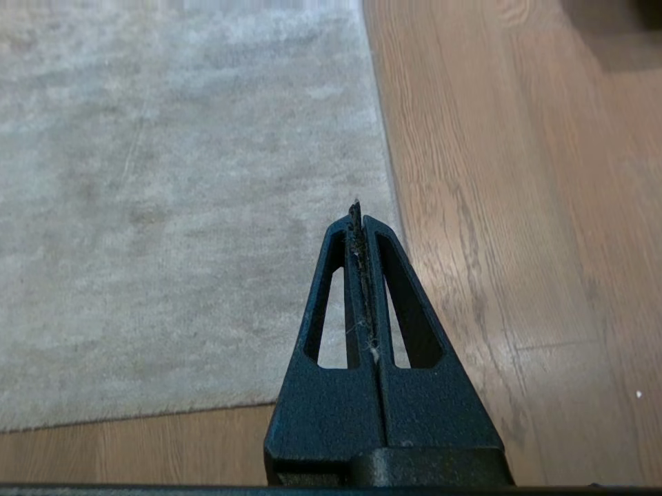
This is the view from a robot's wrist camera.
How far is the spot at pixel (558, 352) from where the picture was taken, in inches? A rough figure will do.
Roughly 27 in
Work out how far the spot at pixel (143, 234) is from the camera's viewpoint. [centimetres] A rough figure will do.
Roughly 75 cm
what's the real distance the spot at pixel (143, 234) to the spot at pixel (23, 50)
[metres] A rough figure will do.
Roughly 0.52 m
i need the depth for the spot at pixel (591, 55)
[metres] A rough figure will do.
Roughly 0.87 m
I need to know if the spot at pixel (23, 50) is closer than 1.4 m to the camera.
Yes
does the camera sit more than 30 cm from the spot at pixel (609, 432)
Yes
